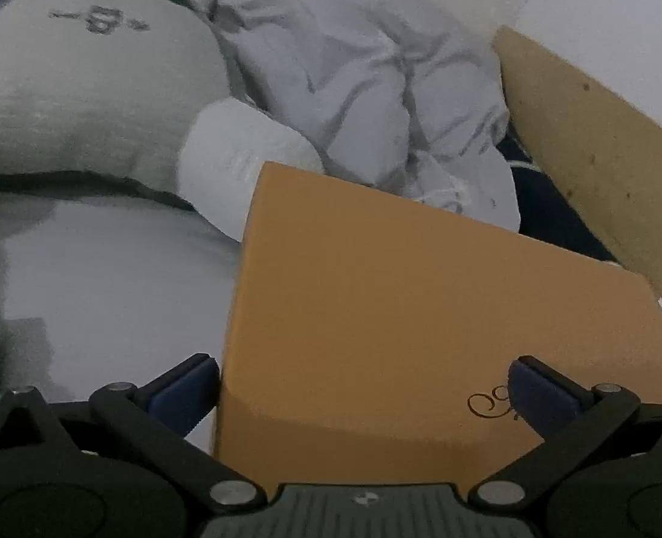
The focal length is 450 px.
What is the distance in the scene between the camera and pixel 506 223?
2.640ft

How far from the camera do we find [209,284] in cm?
55.3

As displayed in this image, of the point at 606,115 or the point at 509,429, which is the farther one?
the point at 606,115

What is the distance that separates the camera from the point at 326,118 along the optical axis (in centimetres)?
74.2

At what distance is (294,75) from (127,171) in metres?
0.357

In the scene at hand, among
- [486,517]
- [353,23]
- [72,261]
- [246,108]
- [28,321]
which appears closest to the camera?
[486,517]

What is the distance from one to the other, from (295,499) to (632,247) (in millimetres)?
987

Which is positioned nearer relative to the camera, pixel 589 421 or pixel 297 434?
pixel 589 421

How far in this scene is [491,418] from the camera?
0.137 m

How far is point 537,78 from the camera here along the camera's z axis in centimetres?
106.5

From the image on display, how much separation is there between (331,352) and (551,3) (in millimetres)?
1389

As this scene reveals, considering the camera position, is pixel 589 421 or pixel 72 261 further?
pixel 72 261

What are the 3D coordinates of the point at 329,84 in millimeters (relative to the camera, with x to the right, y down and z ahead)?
(-7, -332, 769)

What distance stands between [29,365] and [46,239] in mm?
191

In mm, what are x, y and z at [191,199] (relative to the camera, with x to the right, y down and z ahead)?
(-189, -92, 586)

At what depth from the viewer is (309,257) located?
170 millimetres

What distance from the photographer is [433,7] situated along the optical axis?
1017 millimetres

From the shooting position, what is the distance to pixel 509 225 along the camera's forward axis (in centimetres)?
80.1

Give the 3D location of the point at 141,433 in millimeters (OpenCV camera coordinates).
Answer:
(-37, 31, 78)

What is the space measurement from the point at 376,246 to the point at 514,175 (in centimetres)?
82.0

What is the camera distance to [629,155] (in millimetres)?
814

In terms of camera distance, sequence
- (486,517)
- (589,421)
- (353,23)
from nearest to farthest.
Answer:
(486,517)
(589,421)
(353,23)

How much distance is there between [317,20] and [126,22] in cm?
40.9
